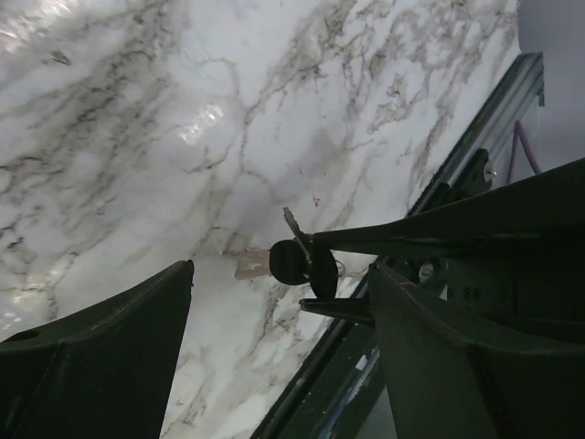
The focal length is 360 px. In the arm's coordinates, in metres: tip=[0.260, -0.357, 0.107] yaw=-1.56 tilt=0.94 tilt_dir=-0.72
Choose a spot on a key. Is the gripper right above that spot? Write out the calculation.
Key: at (290, 263)
Going straight down, the gripper lands at: (185, 231)
Offset right in the image ≈ 0.027 m
Offset up in the image ≈ -0.010 m
Image right, in the arm's axes = (cos(yaw), sin(yaw)) = (cos(-1.56), sin(-1.56)) = (0.011, -1.000)
Image up, in the arm's axes = (-sin(yaw), cos(yaw)) = (1.000, 0.011)
Move = offset right * image right + offset up * image up = 0.027 * (0.011, -1.000) + (-0.010) * (1.000, 0.011) = (-0.010, -0.027) m
New position = tip + move = (0.260, -0.357) + (-0.010, -0.027) = (0.250, -0.384) m
Distance to move = sqrt((-0.010)^2 + (-0.027)^2) = 0.029 m
Lined up (within 0.02 m)? 0.029 >= 0.02, so no
